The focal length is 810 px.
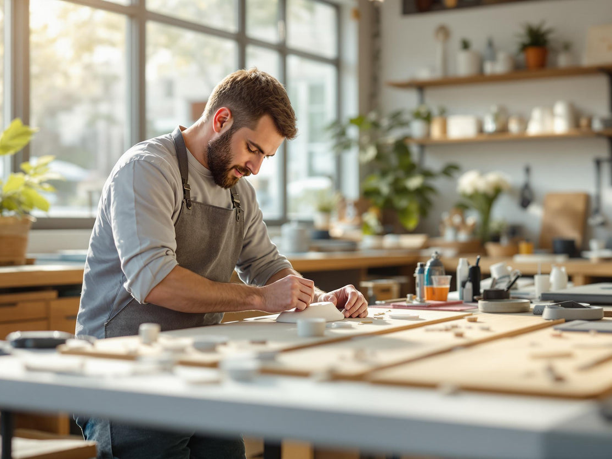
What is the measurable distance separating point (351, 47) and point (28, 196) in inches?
145

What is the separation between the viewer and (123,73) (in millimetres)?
4633

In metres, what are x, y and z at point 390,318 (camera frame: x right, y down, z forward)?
(0.21, 0.22, 2.04)

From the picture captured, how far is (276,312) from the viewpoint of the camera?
2.04m

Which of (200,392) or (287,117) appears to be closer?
(200,392)

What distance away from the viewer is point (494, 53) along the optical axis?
5.81 m

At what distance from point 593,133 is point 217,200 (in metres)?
3.80

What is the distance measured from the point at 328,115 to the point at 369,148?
1.88 feet

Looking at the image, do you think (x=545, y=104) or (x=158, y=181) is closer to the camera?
(x=158, y=181)

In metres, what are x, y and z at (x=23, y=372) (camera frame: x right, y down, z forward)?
(-0.44, 0.22, 1.26)

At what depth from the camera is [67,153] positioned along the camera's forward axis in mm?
4296

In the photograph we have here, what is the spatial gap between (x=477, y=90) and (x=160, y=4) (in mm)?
2445

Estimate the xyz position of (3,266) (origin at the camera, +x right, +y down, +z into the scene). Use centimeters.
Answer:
(-120, 15, 322)

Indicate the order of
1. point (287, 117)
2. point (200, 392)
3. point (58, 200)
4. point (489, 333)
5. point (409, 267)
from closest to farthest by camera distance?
point (200, 392) < point (489, 333) < point (287, 117) < point (58, 200) < point (409, 267)

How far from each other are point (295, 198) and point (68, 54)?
2.26 metres

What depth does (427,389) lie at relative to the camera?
3.64 feet

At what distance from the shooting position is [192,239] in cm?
212

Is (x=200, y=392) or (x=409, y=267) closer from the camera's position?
(x=200, y=392)

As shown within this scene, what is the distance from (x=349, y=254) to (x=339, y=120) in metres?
1.88

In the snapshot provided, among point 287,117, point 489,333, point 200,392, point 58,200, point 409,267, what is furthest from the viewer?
point 409,267

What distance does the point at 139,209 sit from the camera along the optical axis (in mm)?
1861

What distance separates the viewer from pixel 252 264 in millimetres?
2426

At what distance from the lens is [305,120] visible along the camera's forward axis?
6.25 metres
